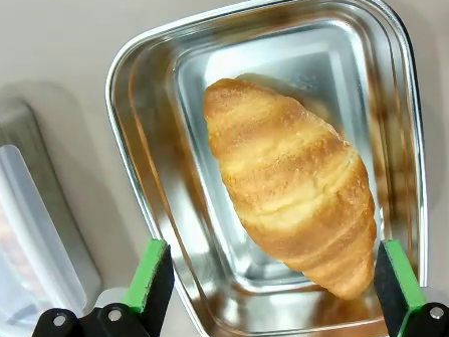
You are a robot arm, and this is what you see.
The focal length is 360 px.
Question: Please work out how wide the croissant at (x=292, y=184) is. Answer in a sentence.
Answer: To fit around the croissant at (x=292, y=184), the fingers should spread 6.6 cm.

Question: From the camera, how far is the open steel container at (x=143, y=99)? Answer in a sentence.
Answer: The depth of the open steel container at (x=143, y=99) is 16.4 cm.

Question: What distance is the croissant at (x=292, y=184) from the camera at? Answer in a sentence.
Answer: Looking through the camera, the croissant at (x=292, y=184) is about 15.9 cm away.

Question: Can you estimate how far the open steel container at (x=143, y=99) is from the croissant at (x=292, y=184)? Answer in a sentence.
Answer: The Euclidean distance from the croissant at (x=292, y=184) to the open steel container at (x=143, y=99) measures 8.0 cm.

